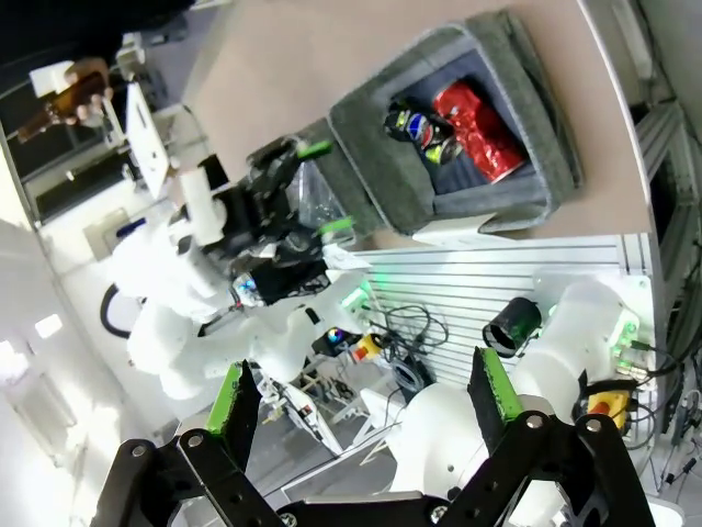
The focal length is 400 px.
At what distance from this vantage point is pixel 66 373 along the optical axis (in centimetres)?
315.9

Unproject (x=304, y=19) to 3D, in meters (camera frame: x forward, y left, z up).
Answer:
(0.594, 0.079, 0.437)

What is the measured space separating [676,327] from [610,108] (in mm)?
724

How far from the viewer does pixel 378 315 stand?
1232 mm

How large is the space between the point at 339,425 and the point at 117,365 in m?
3.979

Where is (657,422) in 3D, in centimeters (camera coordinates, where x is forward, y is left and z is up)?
(56.7, -59.3, -29.0)

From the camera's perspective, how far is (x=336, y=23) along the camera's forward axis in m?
0.550

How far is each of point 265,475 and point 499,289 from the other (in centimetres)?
415.8

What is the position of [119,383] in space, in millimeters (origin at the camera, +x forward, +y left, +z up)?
(4835, 3255, -1574)

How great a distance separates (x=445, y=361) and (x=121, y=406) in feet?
15.792

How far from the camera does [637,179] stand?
1.109ft

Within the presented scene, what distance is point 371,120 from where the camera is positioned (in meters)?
0.571

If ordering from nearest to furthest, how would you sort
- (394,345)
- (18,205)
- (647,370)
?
(647,370), (394,345), (18,205)

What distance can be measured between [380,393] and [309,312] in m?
0.405

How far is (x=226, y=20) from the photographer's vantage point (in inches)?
30.77

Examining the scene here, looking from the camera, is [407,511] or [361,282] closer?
[407,511]

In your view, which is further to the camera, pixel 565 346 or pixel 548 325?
pixel 548 325

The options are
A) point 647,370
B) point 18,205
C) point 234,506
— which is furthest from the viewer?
point 18,205

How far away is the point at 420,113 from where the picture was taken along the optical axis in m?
0.488

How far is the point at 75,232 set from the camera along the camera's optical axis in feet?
14.914

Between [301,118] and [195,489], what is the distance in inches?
30.86

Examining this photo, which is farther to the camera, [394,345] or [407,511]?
[394,345]

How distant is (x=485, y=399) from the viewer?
0.386 feet
